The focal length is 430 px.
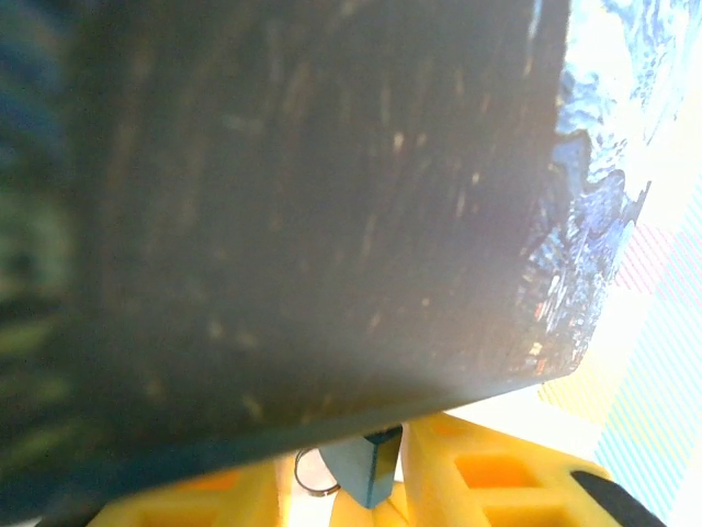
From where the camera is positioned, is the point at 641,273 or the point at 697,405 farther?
the point at 641,273

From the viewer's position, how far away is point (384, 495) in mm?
96

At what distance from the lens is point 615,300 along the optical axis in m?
0.55

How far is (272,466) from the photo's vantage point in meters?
0.07

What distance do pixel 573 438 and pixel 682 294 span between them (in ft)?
0.73

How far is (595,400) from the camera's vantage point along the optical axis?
543 mm

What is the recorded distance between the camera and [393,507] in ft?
0.32

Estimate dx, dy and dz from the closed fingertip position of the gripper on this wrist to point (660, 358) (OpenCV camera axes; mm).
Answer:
(380, 77, 420)

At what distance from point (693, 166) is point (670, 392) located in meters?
0.28

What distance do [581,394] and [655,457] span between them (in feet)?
0.32

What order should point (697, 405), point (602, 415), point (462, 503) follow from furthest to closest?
point (602, 415) → point (697, 405) → point (462, 503)

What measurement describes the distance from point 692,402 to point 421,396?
59.0 cm

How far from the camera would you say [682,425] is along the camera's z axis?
49.2 cm

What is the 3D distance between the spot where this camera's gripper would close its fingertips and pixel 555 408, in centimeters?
57.2

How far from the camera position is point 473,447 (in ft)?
0.23

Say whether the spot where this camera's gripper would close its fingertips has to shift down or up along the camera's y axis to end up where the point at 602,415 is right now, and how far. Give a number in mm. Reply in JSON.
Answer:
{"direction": "down", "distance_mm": 154}

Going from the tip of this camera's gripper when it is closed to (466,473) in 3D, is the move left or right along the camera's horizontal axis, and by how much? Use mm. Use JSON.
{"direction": "right", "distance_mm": 19}

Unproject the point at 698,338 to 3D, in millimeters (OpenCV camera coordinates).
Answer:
(412, 86, 497)

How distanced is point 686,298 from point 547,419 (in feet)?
0.74

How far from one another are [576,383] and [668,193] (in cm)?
26.7

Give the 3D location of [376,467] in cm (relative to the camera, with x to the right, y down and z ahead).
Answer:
(0.7, 4.4, 9.2)

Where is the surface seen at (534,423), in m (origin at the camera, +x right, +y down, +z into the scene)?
(0.257, 0.214, 0.578)

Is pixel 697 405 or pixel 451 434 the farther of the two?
pixel 697 405

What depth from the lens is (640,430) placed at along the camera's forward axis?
0.51 meters

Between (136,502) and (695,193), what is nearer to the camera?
(136,502)

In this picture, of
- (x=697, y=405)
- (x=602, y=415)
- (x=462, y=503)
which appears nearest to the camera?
(x=462, y=503)

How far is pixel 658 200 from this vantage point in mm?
540
